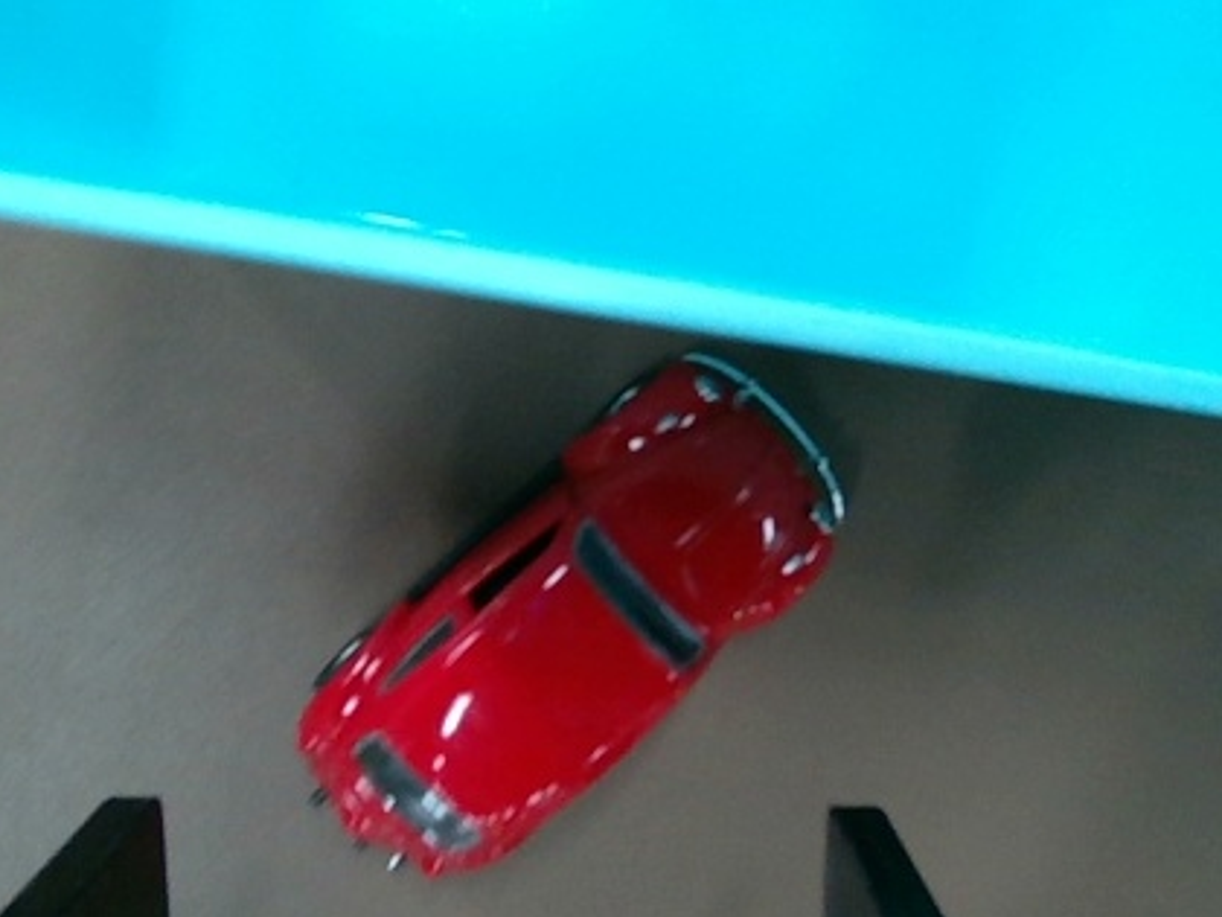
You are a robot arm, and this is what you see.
(1) How wide is the little car seen at (685, 516) where the fingers would close on it (centimetres)? Answer in JSON.
Solution: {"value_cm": 4.6}
(2) Compute the real length of the little car seen at (685, 516). Measure in centimetres. Answer in JSON.
Solution: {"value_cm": 11.0}
(3) Depth of the little car seen at (685, 516) from the viewer (centimetres)? Answer in JSON.
Solution: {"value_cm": 19.7}
